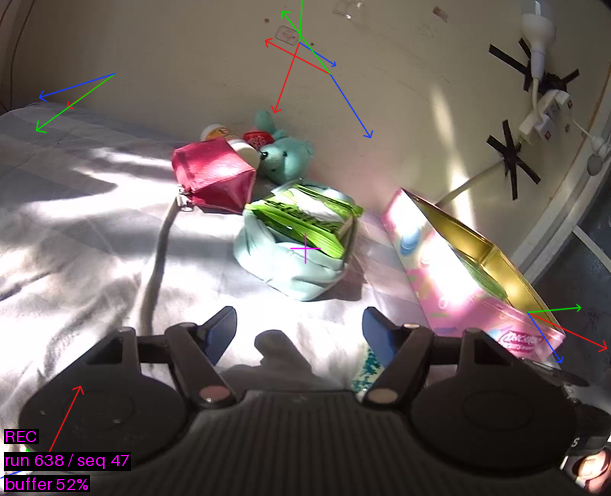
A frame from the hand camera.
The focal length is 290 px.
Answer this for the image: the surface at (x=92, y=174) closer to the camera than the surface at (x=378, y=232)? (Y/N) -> Y
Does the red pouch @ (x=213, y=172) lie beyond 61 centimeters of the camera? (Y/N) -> N
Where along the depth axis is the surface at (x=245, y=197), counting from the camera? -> 28.9 centimeters
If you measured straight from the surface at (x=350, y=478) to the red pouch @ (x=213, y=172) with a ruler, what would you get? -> 27.6 centimeters
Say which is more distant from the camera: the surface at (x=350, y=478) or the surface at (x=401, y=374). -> The surface at (x=401, y=374)
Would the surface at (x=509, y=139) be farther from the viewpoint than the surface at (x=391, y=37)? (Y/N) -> Y
